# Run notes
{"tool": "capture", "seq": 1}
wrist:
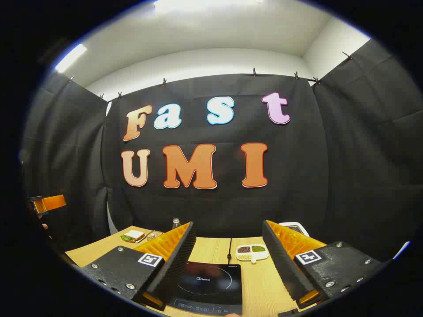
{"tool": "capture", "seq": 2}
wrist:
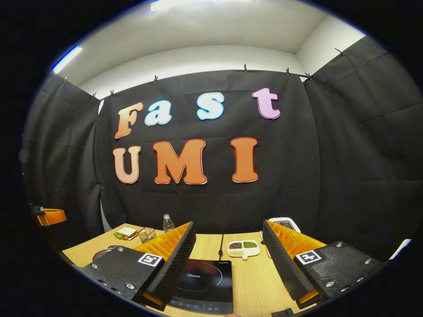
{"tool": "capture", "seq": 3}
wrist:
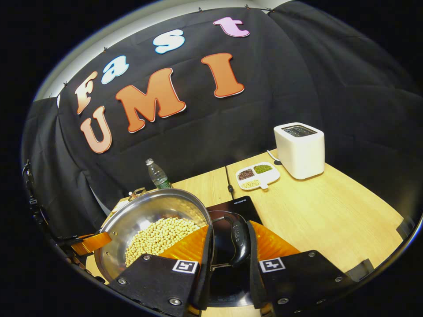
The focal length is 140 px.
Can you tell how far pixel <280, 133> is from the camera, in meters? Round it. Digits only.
0.45

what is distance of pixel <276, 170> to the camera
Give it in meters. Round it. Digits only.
0.51

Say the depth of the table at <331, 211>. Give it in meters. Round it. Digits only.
0.23

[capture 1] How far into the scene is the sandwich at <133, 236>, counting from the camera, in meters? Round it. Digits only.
0.65

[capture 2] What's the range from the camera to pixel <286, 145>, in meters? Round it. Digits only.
0.87

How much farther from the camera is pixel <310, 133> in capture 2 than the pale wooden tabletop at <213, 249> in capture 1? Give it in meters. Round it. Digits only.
0.21

